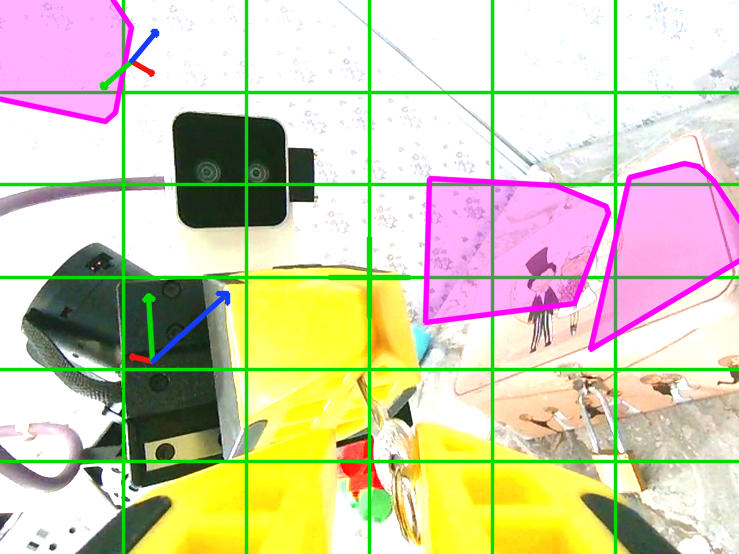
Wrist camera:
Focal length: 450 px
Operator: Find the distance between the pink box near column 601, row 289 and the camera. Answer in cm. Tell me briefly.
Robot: Its depth is about 32.7 centimeters.
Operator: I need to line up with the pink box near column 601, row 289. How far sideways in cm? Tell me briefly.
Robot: About 16.5 centimeters to the right.
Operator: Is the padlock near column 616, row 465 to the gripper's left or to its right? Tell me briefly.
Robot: From what I can see, right.
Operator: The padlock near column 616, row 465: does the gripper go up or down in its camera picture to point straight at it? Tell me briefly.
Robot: Nudge it down.
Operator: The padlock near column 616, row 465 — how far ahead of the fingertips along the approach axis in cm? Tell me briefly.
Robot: Estimated 15.2 centimeters.
